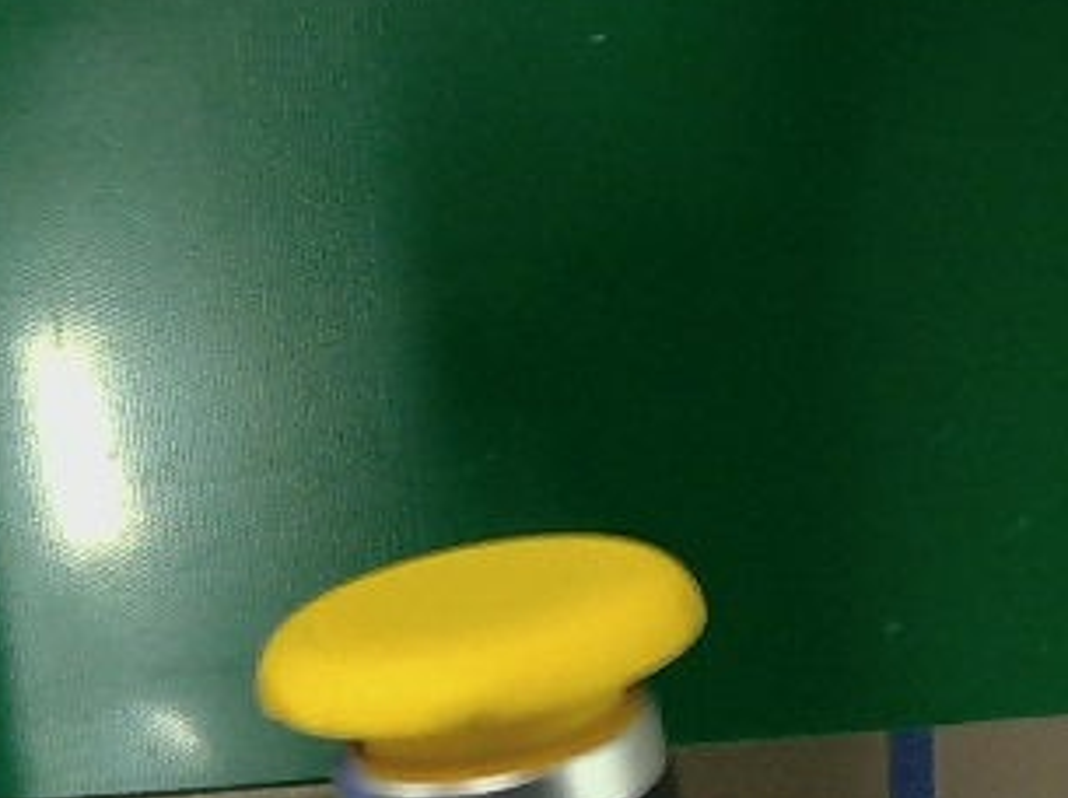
Longest visible extent of the yellow button in mm? Answer in a sentence.
=> I make the yellow button about 44mm.
